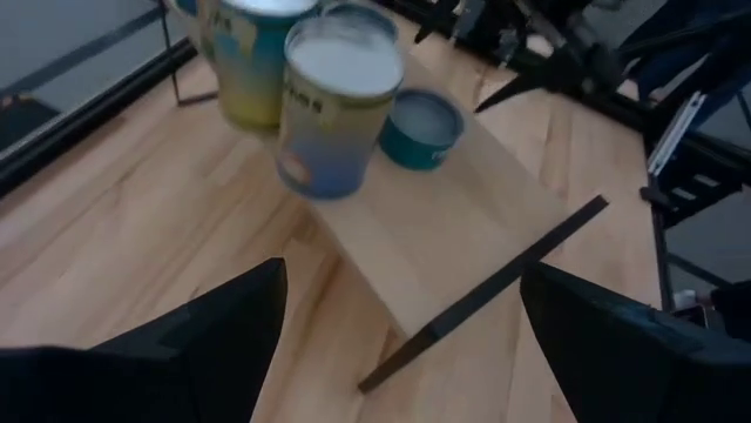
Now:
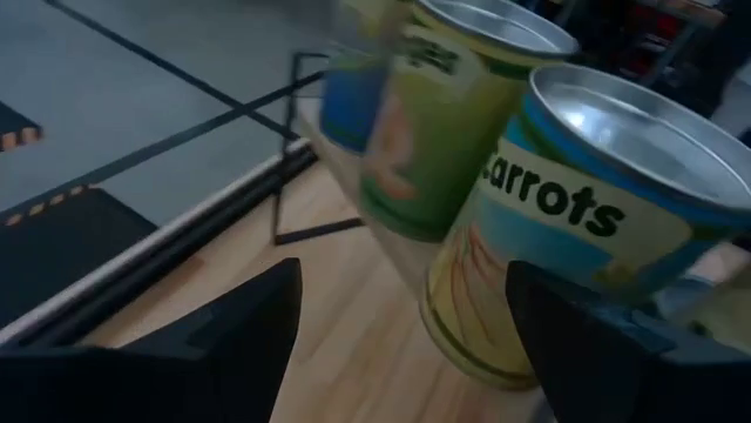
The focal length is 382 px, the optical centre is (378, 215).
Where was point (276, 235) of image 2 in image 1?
[179, 100]
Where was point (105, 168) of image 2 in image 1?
[32, 78]
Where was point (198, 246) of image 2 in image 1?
[119, 109]
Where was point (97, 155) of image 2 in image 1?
[19, 64]
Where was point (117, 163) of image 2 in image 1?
[45, 72]
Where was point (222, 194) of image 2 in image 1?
[132, 71]
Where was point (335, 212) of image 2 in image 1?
hidden
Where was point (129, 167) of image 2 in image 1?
[59, 75]
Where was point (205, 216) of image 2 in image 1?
[120, 87]
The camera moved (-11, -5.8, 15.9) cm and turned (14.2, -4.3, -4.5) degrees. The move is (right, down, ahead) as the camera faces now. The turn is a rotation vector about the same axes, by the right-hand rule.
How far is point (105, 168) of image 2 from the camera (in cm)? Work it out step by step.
In image 1: (32, 78)
Lens distortion: small
Corrected for the turn = (32, 78) rotated by (-14.2, 4.3, 4.5) degrees = (106, 161)
Disparity in y = 161 - 168 = -7 px, too small to triangulate
Depth by eye ≈ 145.9 cm
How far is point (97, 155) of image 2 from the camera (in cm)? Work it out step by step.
In image 1: (19, 64)
Lens distortion: small
Corrected for the turn = (19, 64) rotated by (-14.2, 4.3, 4.5) degrees = (98, 149)
Disparity in y = 149 - 155 = -6 px, too small to triangulate
Depth by eye ≈ 150.1 cm
